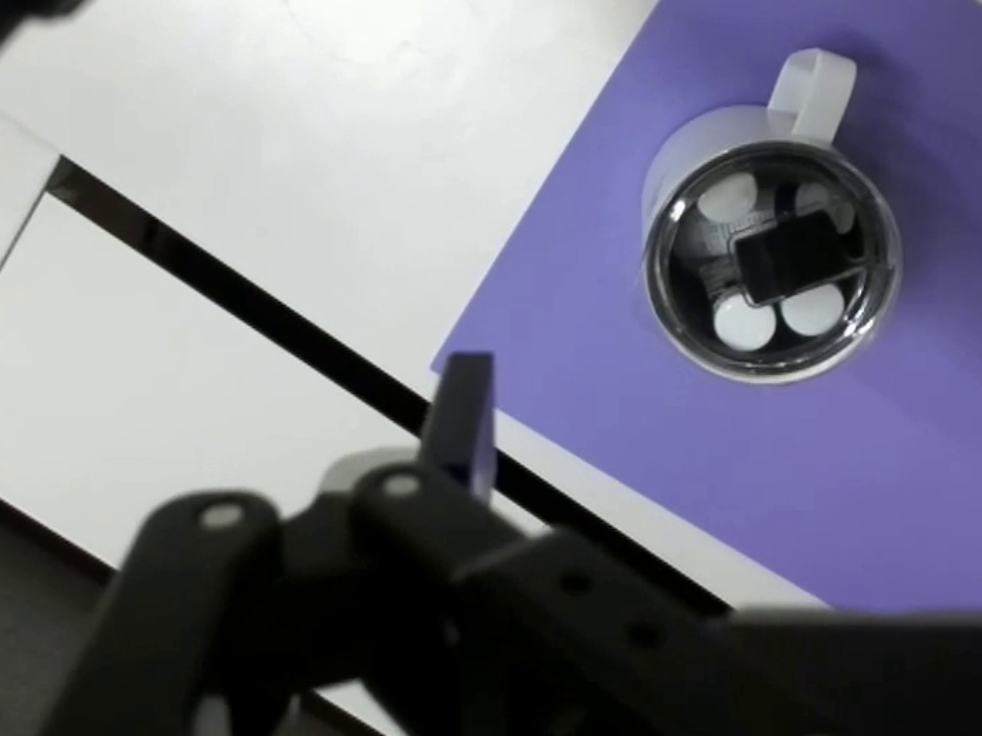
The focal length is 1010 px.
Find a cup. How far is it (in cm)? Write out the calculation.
Position in the image: (773, 262)
Opposite edges: (643, 254), (881, 195)
Apparent span = √((881 - 643)² + (254 - 195)²) = 245 px
True span ≈ 8.1 cm
Depth = focal length · true span / apparent span = 1010 · 8.1 / 245 = 33.4 cm
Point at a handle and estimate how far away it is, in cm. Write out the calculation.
Position in the image: (811, 98)
Opposite edges: (796, 138), (827, 51)
Apparent span = √((827 - 796)² + (138 - 51)²) = 92 px
True span ≈ 2.9 cm
Depth = focal length · true span / apparent span = 1010 · 2.9 / 92 = 31.8 cm
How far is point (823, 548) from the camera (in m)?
0.477
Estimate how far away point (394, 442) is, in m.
0.475
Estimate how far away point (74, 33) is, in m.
0.423
